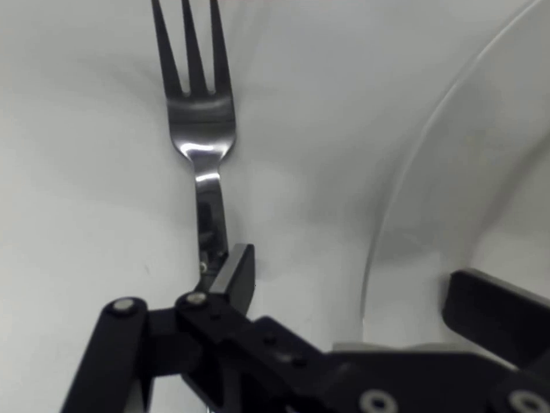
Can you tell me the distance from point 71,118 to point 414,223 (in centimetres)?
13.9

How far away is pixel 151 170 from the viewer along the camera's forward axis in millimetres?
154

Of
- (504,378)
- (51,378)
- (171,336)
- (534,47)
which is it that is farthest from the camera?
(51,378)

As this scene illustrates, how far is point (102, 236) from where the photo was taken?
158 mm

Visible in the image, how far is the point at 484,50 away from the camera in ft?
0.47

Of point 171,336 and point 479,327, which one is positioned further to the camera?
point 479,327

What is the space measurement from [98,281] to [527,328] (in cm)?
15.3

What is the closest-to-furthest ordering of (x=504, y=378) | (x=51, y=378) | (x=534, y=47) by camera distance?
(x=504, y=378) → (x=534, y=47) → (x=51, y=378)

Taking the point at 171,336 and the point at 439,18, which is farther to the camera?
the point at 439,18

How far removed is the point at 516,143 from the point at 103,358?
0.506 feet

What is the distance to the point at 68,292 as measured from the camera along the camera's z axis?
0.16 metres

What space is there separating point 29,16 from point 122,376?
5.39 inches

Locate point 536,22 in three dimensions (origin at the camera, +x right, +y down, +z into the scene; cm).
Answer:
(8.9, -6.3, 13.7)

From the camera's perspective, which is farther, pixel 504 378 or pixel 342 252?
pixel 342 252

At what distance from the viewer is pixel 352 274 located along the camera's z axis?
0.16m

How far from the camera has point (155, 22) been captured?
0.14m

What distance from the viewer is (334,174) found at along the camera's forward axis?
155 millimetres

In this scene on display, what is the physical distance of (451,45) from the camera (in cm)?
14.8

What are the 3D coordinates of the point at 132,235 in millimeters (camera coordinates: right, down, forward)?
(-57, 12, 158)

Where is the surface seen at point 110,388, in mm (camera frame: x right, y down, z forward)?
(-33, 36, 78)

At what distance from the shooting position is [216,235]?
15.3cm

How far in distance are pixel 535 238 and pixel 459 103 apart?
67 mm

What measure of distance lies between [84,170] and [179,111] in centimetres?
4.5
